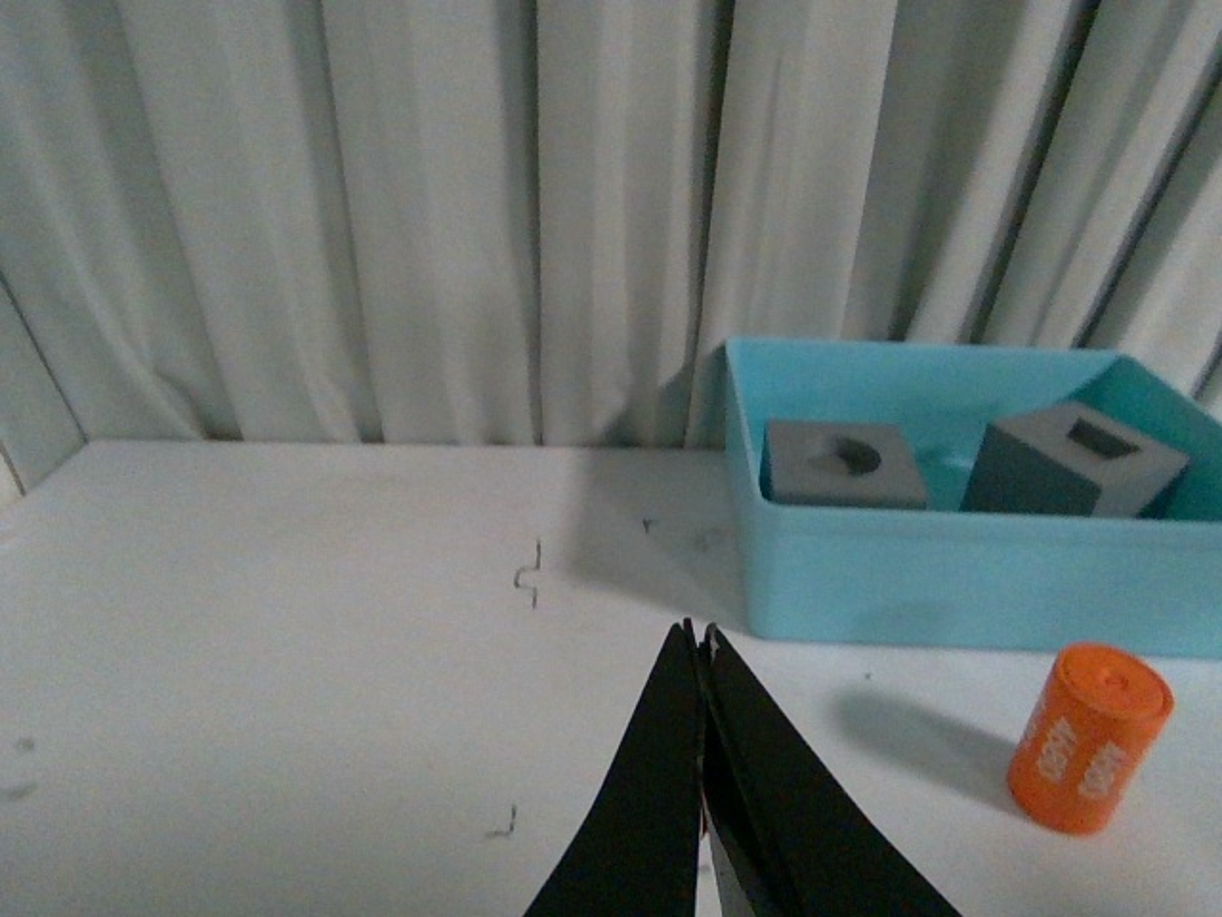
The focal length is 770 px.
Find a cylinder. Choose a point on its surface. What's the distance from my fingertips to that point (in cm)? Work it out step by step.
Where the fingertips would meet: at (677, 630), depth ≈ 10.2 cm
Cylinder: at (1089, 738), depth ≈ 32.4 cm
Ahead = object depth - fingertip depth = 32.4 - 10.2 = 22.2 cm
Right of the fingertips ≈ 19.7 cm
Down from the fingertips ≈ 9.4 cm
Total distance = sqrt(ahead^2 + right^2 + down^2) = sqrt(22.2^2 + 19.7^2 + 9.4^2) = 31.1 cm
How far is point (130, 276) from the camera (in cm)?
56.4
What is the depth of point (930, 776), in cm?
38.3
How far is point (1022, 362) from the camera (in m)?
0.587
